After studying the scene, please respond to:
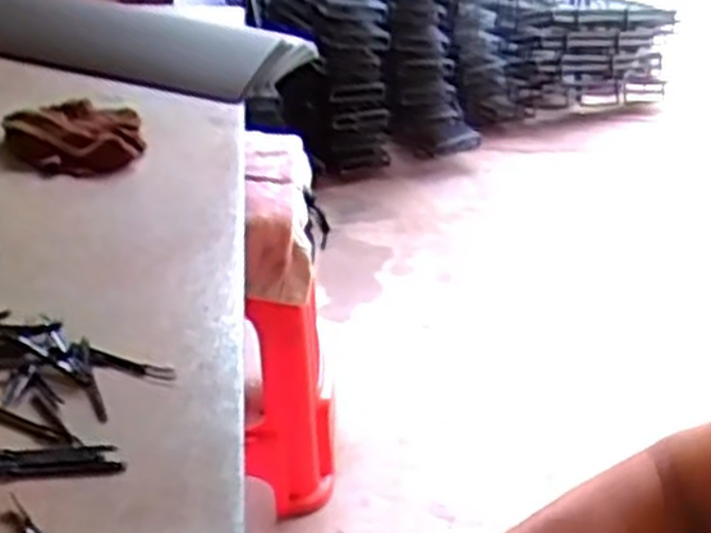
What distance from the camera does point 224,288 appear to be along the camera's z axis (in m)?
0.840

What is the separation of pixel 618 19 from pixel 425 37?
85.3 cm

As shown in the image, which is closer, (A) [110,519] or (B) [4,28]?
(A) [110,519]

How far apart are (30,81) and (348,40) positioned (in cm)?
85.2

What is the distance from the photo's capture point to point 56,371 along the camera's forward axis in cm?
72.7

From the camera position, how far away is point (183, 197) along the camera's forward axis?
970 millimetres

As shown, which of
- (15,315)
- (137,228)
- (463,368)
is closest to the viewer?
(15,315)

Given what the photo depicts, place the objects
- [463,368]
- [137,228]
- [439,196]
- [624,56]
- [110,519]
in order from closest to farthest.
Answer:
[110,519] < [137,228] < [463,368] < [439,196] < [624,56]

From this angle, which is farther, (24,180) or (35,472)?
(24,180)

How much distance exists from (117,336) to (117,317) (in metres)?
0.032

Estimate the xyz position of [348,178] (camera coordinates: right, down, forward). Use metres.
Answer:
(-0.014, -0.193, 2.080)

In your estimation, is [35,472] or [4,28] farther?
[4,28]

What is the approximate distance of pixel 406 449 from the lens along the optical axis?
1.488m

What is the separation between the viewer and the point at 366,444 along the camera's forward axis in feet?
4.841

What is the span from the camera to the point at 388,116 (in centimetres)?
207.6

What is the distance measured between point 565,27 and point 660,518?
7.336 ft

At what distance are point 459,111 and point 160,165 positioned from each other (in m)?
1.240

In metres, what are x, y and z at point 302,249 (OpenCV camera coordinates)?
(-0.066, -0.020, 1.189)

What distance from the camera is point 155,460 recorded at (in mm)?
649

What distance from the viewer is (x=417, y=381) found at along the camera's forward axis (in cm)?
159.4

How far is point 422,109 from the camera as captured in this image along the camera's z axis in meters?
2.097

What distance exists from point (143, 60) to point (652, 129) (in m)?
1.684

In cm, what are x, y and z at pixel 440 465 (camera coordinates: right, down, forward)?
(13.1, 30.9, 143.4)
